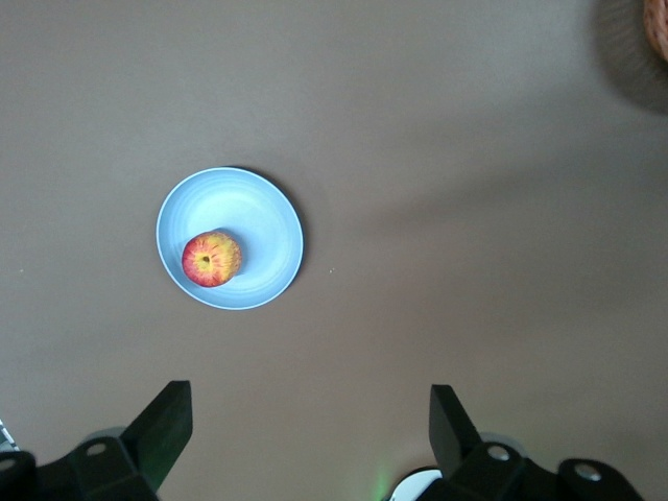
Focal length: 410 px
Q1. Estimate the distance from the camera to the spot at x=634, y=272. Use cm. No need to be exact.
A1. 57cm

Q2. Taking the spot at x=146, y=449 as the reference, how far behind it is the spot at x=309, y=157 in depth, in cm? No need to be exact.
A2. 42cm

Q3. The spot at x=555, y=154: how much farther than the spot at x=442, y=459, in cm? No need to be exact.
A3. 40cm

Q4. How far off is the spot at x=486, y=415 from whoever took this picture, in cm? No need to be exact.
A4. 65cm

